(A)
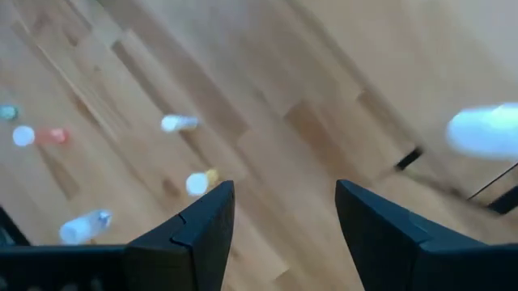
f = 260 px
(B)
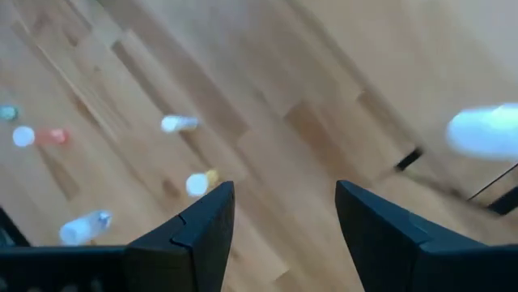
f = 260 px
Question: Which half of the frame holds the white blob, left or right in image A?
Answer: right

